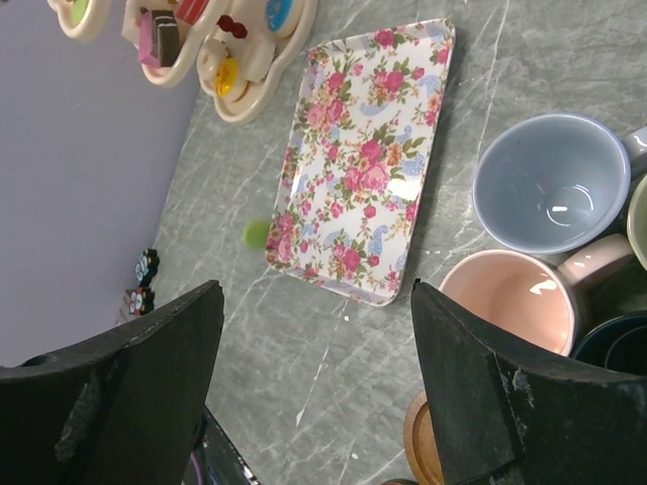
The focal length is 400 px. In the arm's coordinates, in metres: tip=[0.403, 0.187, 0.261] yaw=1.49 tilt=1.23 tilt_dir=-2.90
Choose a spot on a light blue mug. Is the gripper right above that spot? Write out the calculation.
Light blue mug: at (553, 177)
Spot straight below the gripper: (522, 311)
Gap right in the image ≈ 0.043 m
Gap up in the image ≈ 0.092 m
Image right, in the arm's axes = (cos(yaw), sin(yaw)) = (cos(1.49), sin(1.49)) = (0.081, 0.997)
Image up, in the arm's axes = (-sin(yaw), cos(yaw)) = (-0.997, 0.081)
Move = gap right × image right + gap up × image up = 0.043 × (0.081, 0.997) + 0.092 × (-0.997, 0.081) = (-0.088, 0.050) m
Goal = tip + move = (0.403, 0.187) + (-0.088, 0.050) = (0.315, 0.237) m
Distance to move = √((-0.088)² + 0.050²) = 0.101 m
Lined up (within 0.02 m)? 0.101 ≥ 0.02, so no
